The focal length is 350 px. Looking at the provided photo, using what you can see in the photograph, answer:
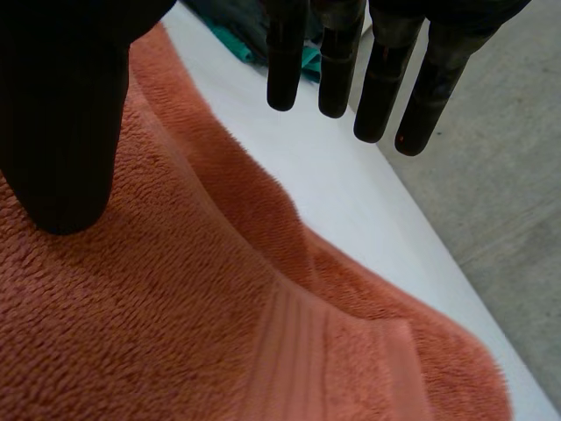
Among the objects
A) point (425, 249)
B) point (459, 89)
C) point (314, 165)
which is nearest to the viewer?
point (314, 165)

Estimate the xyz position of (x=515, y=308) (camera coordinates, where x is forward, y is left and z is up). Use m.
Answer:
(0.442, -0.308, -0.130)

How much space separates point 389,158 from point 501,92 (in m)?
0.205

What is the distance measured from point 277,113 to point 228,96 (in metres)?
0.075

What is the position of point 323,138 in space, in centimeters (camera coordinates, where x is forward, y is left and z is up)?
(42.1, -5.5, 8.5)

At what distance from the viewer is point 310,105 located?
0.488 m

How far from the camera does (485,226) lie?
500 millimetres

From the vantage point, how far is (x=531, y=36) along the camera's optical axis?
1.746 feet

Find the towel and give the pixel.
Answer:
(175, 307)

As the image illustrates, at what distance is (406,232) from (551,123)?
0.911ft

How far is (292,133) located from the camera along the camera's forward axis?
0.350m

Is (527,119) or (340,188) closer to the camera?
(340,188)

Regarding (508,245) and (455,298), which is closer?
(455,298)

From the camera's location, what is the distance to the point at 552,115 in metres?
0.478

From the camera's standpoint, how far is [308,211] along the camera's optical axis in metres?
0.255

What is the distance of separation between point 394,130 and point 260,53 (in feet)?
1.228

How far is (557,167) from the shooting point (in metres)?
0.455

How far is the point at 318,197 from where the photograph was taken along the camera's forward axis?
288 mm
